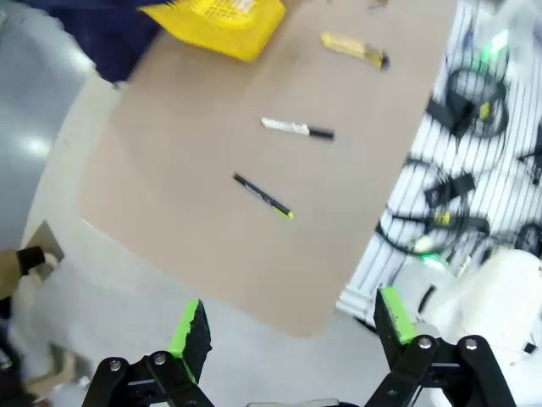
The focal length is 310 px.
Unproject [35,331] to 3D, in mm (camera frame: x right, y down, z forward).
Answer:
(-1642, 886, 1576)

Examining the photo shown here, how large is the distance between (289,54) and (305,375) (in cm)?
140.1

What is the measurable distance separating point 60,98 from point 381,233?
79.78 inches

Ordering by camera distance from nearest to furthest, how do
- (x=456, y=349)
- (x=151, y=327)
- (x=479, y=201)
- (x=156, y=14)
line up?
1. (x=456, y=349)
2. (x=156, y=14)
3. (x=479, y=201)
4. (x=151, y=327)

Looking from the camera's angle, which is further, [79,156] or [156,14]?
[79,156]

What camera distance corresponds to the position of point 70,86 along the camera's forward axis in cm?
159.4

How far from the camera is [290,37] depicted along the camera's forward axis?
56.7cm

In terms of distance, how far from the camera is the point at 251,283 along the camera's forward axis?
1.826 feet

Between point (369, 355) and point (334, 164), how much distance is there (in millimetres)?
1185

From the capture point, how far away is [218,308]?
1417 millimetres

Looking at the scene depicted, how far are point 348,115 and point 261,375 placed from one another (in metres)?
1.338

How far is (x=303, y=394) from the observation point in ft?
4.462

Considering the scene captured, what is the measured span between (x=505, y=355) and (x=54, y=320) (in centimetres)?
220.2

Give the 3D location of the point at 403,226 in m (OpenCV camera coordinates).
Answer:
(0.311, 0.048, 0.662)

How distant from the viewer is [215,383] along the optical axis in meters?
1.418

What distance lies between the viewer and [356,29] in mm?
557

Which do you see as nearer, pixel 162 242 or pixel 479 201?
pixel 162 242

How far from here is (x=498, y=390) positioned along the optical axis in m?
0.061

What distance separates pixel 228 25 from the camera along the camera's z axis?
38.9 cm

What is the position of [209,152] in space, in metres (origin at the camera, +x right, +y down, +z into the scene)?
(-0.113, -0.102, 0.570)

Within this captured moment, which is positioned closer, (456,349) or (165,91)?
(456,349)

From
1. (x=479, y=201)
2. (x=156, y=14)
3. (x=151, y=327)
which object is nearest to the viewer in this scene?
(x=156, y=14)

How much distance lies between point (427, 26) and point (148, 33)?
24.79 inches
